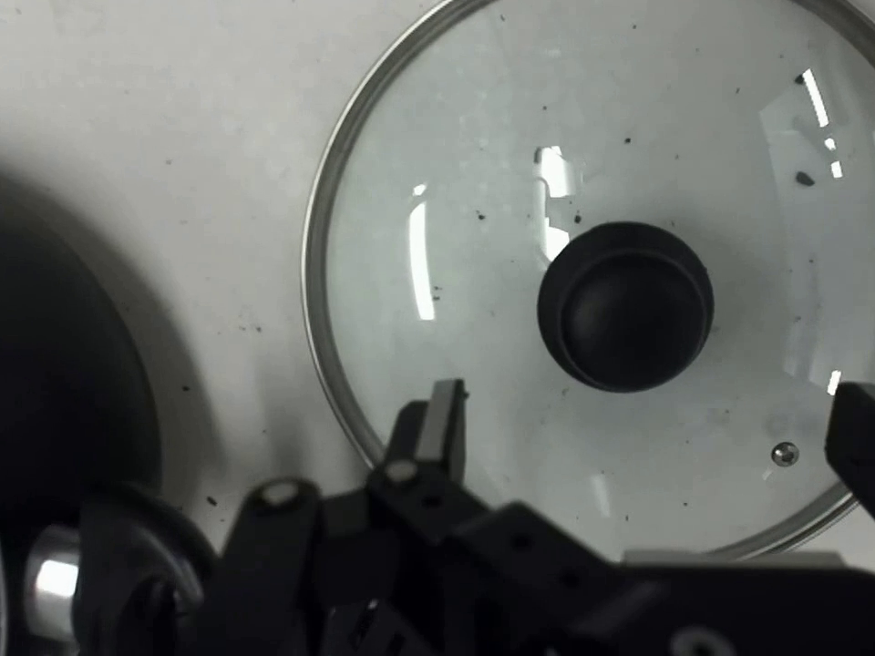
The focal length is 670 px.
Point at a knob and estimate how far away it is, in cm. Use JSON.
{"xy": [628, 311], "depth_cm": 21.0}
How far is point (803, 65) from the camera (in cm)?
23.7
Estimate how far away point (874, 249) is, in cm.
24.9
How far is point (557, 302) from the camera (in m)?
0.220
